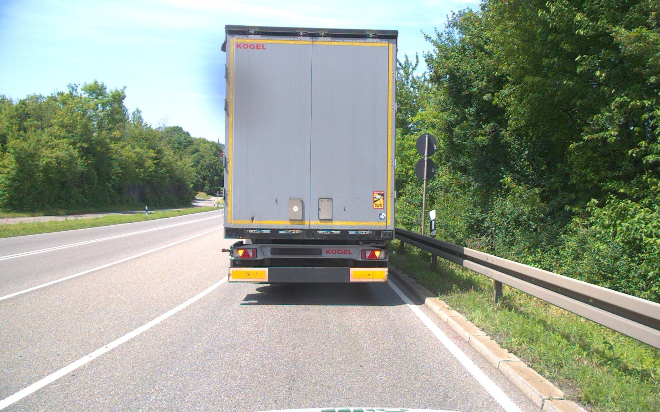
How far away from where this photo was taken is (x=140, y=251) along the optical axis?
1631cm

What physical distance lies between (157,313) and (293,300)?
208 cm

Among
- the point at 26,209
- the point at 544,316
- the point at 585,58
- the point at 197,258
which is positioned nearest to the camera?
the point at 544,316

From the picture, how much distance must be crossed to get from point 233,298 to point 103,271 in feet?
15.7

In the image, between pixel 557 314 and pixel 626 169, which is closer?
pixel 557 314

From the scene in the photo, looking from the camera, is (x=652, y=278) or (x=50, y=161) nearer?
(x=652, y=278)

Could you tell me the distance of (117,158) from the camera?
5820 cm

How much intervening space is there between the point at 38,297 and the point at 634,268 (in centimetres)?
920

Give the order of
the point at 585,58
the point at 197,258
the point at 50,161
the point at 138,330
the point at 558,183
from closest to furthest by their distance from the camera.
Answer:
the point at 138,330, the point at 585,58, the point at 558,183, the point at 197,258, the point at 50,161

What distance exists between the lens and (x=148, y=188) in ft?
258

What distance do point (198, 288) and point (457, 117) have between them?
10.3 metres

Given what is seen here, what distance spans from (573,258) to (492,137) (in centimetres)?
625

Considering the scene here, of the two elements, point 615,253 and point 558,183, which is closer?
point 615,253

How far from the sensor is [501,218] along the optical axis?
47.5 feet

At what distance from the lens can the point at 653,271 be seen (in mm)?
7900

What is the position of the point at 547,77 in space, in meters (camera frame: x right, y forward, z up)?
(4.78, 12.49, 2.69)

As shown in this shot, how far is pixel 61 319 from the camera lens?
711cm

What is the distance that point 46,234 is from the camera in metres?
24.9

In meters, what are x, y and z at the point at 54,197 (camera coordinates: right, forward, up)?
(-23.55, 46.58, 0.38)

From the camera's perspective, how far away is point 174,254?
1571 centimetres

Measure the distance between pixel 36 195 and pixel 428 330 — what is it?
44.0 m

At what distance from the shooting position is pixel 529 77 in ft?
40.8

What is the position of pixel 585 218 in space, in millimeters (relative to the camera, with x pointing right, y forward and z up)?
(4814, 10700, -298)
